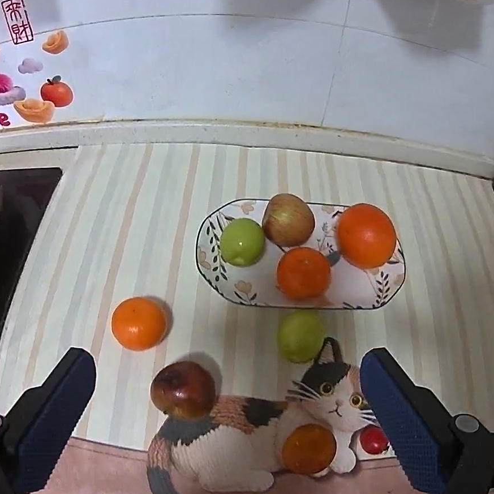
Prompt: Of the small orange fruit at column 308, row 447 and the large orange at column 366, row 235, which is smaller once you account for perspective?
[A] the small orange fruit [B] the large orange
Response: A

Prompt: Toward the dark red apple: must the large orange at column 366, row 235 shift left or right in the frame?
[A] right [B] left
Response: B

Prompt: If the dark red apple were picked up and set down at the floral oval plate at column 385, row 294, which way would it have moved across the image: left or right?
[A] left [B] right
Response: B

Prompt: In the photo, does the floral oval plate at column 385, row 294 lie right or left of the green fruit at column 240, row 243?
[A] left [B] right
Response: B

Prompt: As the camera sees it, how much left or right, up or down, and forward or back does the floral oval plate at column 385, row 294 need to travel to get to the small orange fruit at column 308, row 447?
[A] left by 12.4 centimetres, up by 13.6 centimetres and back by 11.7 centimetres [B] right by 12.4 centimetres, up by 13.6 centimetres and back by 11.7 centimetres [C] right by 12.4 centimetres, down by 13.6 centimetres and back by 11.7 centimetres [D] left by 12.4 centimetres, down by 13.6 centimetres and back by 11.7 centimetres
Response: D

